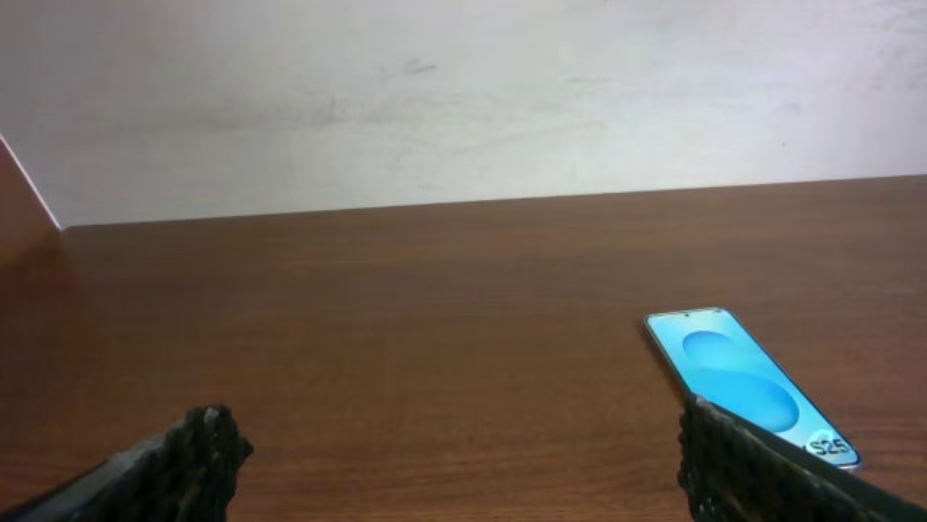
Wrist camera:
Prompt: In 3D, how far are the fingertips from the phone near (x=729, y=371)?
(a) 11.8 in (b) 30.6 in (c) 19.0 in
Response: a

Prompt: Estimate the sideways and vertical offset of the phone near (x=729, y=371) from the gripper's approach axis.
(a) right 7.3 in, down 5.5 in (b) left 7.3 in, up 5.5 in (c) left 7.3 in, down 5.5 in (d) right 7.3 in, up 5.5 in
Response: a

